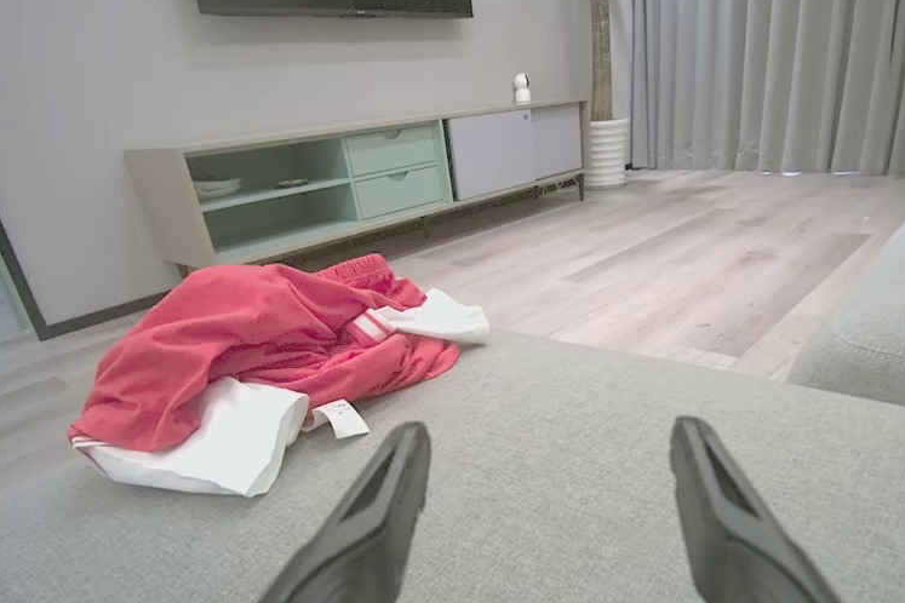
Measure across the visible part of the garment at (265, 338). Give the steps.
Actual span ≈ 24.6 cm
Edges: (93, 382), (424, 298)
Apparent span = √((424 - 93)² + (382 - 298)²) = 341 px
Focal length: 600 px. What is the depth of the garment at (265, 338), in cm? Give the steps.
Depth = focal length × actual span / apparent span = 600 × 24.6 / 341 = 43.3 cm
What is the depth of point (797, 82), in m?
3.36
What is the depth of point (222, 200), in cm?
189.0
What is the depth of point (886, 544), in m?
0.25
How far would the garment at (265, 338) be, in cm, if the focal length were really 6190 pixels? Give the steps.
Depth = focal length × actual span / apparent span = 6190 × 24.6 / 341 = 446.6 cm
